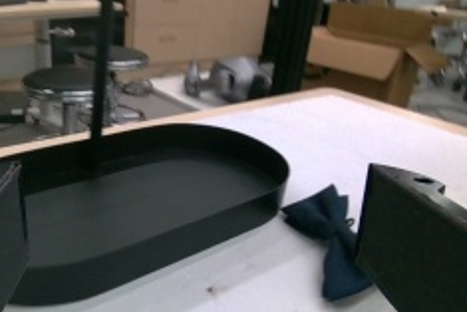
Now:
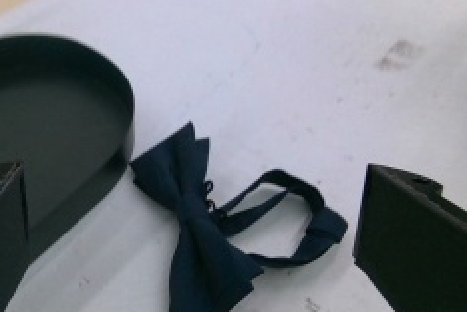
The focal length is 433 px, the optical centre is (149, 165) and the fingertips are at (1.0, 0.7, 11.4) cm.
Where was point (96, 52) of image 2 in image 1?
[258, 140]
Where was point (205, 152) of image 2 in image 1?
[346, 203]
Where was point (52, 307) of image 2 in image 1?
[225, 274]
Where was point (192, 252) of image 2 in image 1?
[343, 250]
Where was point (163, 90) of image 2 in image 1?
[303, 178]
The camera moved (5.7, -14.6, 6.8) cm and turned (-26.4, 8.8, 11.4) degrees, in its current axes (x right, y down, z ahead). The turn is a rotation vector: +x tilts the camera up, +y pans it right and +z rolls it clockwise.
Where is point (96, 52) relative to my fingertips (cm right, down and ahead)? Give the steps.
In image 1: (258, 140)
Lens distortion: small
Without the rotation = (258, 140) rotated by (26.4, -8.8, -11.4) degrees = (170, -96)
Shift in y = -96 − 52 = -148 px
Pixels from centre = -96 − 165 = -261 px
Depth = (focal length × move down − pixels from centre × move ahead) ÷ shift = (433 × (-14.6) − (-261) × 6.8) ÷ (-148) = (-6321.8 − (-1774.8)) ÷ (-148) = -4547 ÷ (-148) = 30.7 cm
Right of the camera = (x − centre x) × depth ÷ focal length = (96 − 149) × 30.7 ÷ 433 = -3.8 cm
Down from the camera = (y − centre y) × depth ÷ focal length = (52 − 165) × 30.7 ÷ 433 = -8.0 cm
Offset = (right, down, depth) − fingertips = (-3.8, -8.0, 30.7) − (1.0, 0.7, 11.4) = (-4.8, -8.7, 19.3) cm
Is that point where the fingertips would close? no
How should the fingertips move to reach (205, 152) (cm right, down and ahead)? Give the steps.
In image 1: (346, 203)
Lens distortion: small
Without the rotation = (346, 203) rotated by (26.4, -8.8, -11.4) degrees = (266, -36)
Shift in y = -36 − 152 = -188 px
Pixels from centre = -36 − 165 = -201 px
Depth = (focal length × move down − pixels from centre × move ahead) ÷ shift = (433 × (-14.6) − (-201) × 6.8) ÷ (-188) = (-6321.8 − (-1366.8)) ÷ (-188) = -4955 ÷ (-188) = 26.4 cm
Right of the camera = (x − centre x) × depth ÷ focal length = (205 − 149) × 26.4 ÷ 433 = 3.4 cm
Down from the camera = (y − centre y) × depth ÷ focal length = (152 − 165) × 26.4 ÷ 433 = -0.8 cm
Offset = (right, down, depth) − fingertips = (3.4, -0.8, 26.4) − (1.0, 0.7, 11.4) = (2.4, -1.5, 15.0) cm
Is that point where the fingertips would close? no
